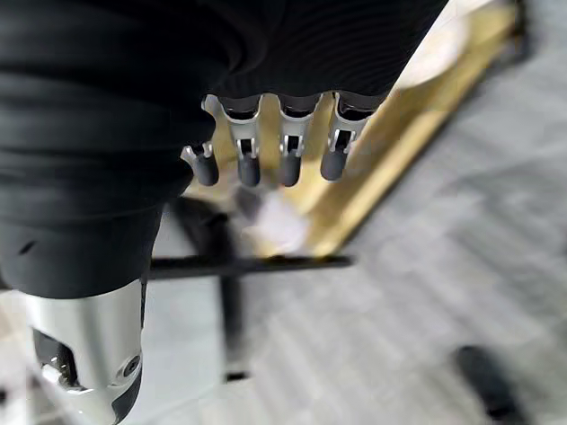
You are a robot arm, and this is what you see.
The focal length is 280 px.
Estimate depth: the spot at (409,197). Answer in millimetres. 655 mm
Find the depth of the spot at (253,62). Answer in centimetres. 6.4 cm
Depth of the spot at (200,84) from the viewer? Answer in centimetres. 5.4 cm
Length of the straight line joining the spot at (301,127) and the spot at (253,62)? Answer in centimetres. 8.5 cm
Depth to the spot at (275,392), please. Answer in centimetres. 90.9 cm
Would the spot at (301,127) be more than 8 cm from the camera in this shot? Yes
